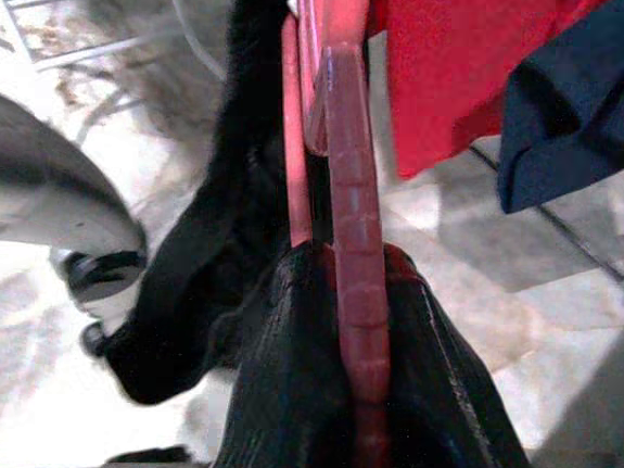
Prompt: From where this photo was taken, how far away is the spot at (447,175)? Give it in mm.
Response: 982 mm

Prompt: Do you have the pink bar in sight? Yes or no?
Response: yes

